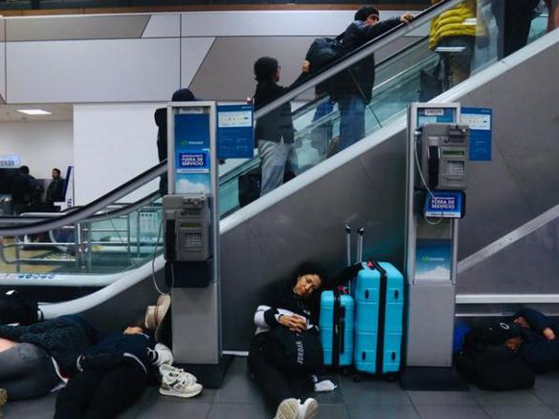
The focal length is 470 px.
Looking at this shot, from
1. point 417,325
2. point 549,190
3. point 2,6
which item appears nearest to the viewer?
point 417,325

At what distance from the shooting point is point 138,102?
9.54 metres

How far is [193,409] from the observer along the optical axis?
10.0ft

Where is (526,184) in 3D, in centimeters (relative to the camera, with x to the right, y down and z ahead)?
(212, -21, 401)

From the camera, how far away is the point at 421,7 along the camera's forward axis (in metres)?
10.2

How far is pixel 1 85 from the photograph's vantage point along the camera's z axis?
9773 mm

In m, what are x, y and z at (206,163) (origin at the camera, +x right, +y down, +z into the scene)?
(-0.54, -0.34, 3.52)

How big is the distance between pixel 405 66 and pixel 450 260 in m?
2.00

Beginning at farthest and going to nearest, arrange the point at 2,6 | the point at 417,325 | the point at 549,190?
the point at 2,6
the point at 549,190
the point at 417,325

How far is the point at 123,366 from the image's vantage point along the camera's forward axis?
3.00m

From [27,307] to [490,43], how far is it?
4.53 meters

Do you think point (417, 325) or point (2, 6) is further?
point (2, 6)

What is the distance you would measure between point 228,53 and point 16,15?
5067mm

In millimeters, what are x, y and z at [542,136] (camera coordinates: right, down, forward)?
(2238, -618, 3984)

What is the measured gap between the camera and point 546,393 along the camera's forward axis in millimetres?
3253

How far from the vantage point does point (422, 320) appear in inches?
134

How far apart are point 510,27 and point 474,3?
0.39 m

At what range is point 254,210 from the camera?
3908 millimetres

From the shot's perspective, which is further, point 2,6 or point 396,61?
point 2,6

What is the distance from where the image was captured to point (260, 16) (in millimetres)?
9427

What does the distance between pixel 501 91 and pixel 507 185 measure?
0.80m

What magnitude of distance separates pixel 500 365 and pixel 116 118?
8477 mm
